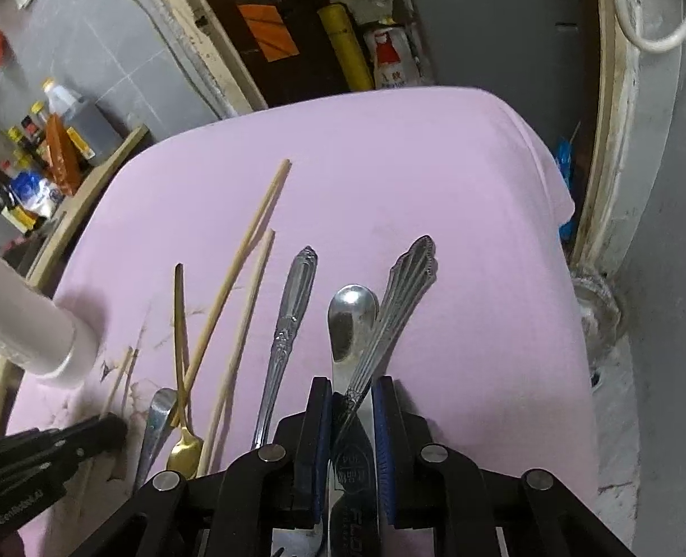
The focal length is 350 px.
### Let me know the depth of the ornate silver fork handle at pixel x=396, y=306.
14.6 centimetres.

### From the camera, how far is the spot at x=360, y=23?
132.8 centimetres.

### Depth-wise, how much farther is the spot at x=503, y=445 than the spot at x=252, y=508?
4.4 centimetres.

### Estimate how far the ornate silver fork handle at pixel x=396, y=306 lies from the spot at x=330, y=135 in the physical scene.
16.6 centimetres.

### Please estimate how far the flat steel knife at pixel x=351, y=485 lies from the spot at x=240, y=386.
7.8 centimetres.

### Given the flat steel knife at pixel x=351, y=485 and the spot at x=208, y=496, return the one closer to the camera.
The spot at x=208, y=496.

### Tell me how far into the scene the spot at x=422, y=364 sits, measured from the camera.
13.0 centimetres.

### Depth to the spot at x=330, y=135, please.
25.3 centimetres.

